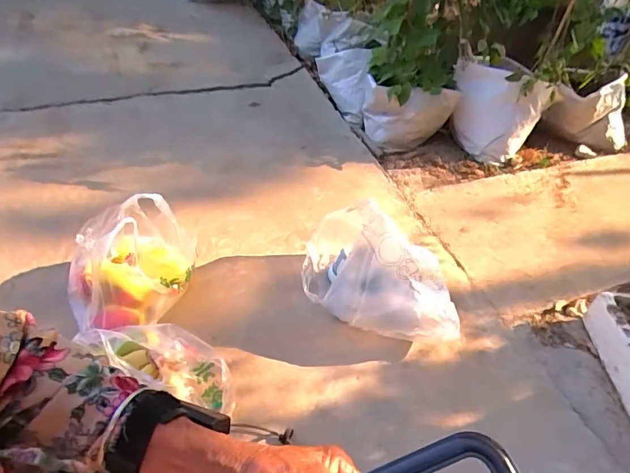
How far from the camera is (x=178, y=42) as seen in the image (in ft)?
8.008

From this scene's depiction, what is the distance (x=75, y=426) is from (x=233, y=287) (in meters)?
0.820

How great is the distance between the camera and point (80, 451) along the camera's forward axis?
32.2 centimetres

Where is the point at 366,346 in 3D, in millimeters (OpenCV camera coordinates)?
(118, 253, 1010)

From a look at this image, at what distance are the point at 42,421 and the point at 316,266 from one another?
2.856 feet

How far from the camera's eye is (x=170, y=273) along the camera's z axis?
1029 mm

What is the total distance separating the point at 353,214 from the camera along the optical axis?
1116 mm

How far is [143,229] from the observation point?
3.425 feet

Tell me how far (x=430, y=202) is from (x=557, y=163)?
2.023 feet

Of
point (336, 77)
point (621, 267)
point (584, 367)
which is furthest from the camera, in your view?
point (336, 77)

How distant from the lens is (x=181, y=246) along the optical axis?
106.5cm

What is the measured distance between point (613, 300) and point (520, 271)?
239 millimetres

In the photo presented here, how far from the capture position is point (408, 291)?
974mm

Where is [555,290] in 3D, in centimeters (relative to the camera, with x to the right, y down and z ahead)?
(66.2, 14.9, 121.2)

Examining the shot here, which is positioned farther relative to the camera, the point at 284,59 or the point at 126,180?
the point at 284,59

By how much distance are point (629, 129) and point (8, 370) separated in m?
2.465

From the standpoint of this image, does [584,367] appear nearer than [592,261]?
Yes

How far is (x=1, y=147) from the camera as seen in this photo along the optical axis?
61.18 inches

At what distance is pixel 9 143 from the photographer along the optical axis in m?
1.569

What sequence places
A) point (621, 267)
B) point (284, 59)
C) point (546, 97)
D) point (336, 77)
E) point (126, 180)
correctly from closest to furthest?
point (621, 267) → point (126, 180) → point (546, 97) → point (336, 77) → point (284, 59)

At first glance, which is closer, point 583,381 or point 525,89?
point 583,381

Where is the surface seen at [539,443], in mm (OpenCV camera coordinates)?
(454, 420, 893)

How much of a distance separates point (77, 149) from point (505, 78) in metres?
1.569
